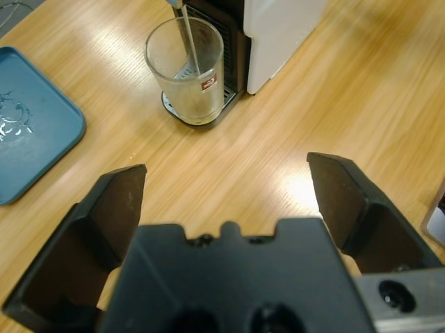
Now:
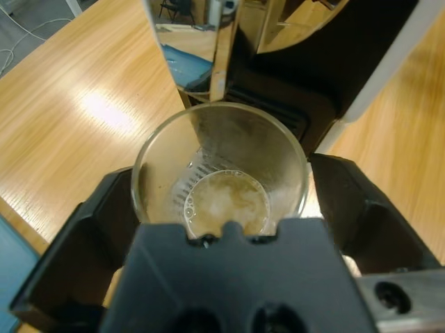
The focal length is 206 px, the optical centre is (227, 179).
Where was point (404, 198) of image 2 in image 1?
[316, 117]
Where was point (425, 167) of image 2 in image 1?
[340, 100]
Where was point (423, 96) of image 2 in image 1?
[362, 50]
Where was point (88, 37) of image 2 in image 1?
out of view
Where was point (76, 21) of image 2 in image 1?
out of view
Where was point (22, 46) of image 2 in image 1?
out of view
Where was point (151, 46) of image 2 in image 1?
out of view
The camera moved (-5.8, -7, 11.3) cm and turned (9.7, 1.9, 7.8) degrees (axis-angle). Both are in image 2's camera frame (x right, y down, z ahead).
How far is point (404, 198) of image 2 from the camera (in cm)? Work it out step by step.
In image 1: (316, 117)
Lens distortion: small
With the camera's turn undone = (316, 117) rotated by (-9.7, -1.9, -7.8) degrees = (298, 144)
Parallax in x = 298 − 404 = -106 px
Pixels from centre = 298 − 227 = 71 px
Depth = (focal length × move right − pixels from centre × move ahead) ÷ parallax = (206 × (-5.8) − 71 × 11.3) ÷ (-106) = (-1194.8 − 802.3) ÷ (-106) = -1997.1 ÷ (-106) = 18.8 cm
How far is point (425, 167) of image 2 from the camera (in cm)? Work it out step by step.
In image 1: (340, 100)
Lens distortion: small
With the camera's turn undone = (340, 100) rotated by (-9.7, -1.9, -7.8) degrees = (317, 126)
Parallax in x = 317 − 425 = -108 px
Pixels from centre = 317 − 227 = 90 px
Depth = (focal length × move right − pixels from centre × move ahead) ÷ parallax = (206 × (-5.8) − 90 × 11.3) ÷ (-108) = (-1194.8 − 1017) ÷ (-108) = -2211.8 ÷ (-108) = 20.5 cm
